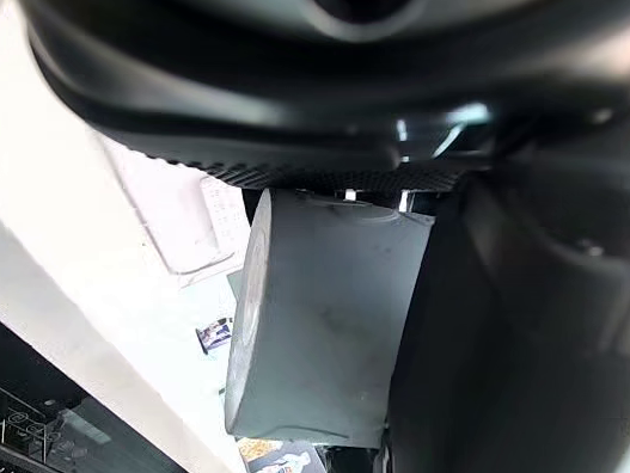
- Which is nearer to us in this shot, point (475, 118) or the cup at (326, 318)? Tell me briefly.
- Point (475, 118) is closer to the camera.
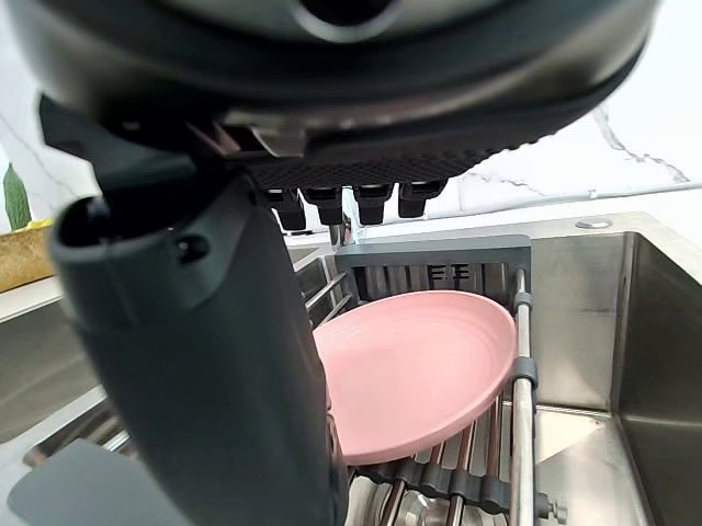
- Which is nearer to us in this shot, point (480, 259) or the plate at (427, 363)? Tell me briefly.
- The plate at (427, 363) is closer to the camera.
